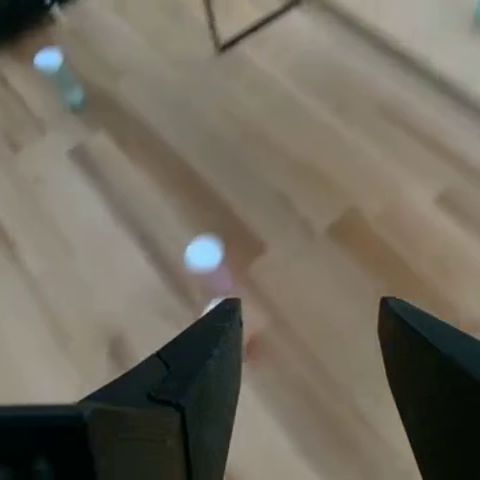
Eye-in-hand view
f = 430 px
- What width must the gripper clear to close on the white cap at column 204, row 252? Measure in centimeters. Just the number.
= 2.8
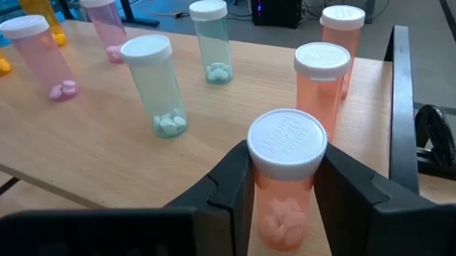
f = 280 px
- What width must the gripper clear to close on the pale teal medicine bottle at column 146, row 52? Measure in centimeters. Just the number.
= 2.3
